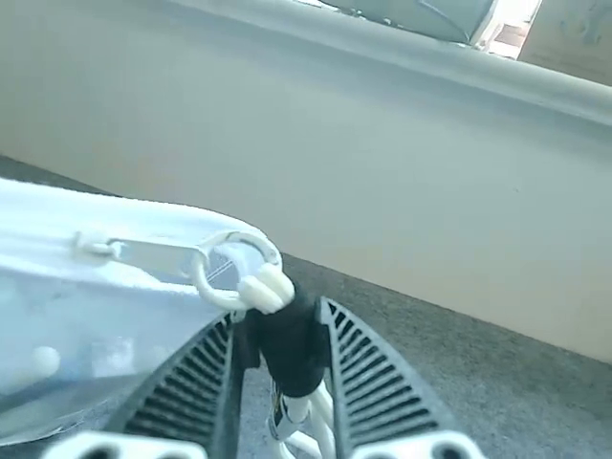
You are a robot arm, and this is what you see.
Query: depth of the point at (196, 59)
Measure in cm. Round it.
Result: 46 cm.
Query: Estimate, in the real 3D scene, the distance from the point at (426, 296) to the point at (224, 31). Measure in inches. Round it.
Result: 14 in.
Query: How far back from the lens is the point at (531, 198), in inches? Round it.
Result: 17 in.
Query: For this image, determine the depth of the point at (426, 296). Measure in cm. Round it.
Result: 51 cm.
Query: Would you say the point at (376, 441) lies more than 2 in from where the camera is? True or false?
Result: True.
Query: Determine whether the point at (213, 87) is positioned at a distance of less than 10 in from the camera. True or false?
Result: False.
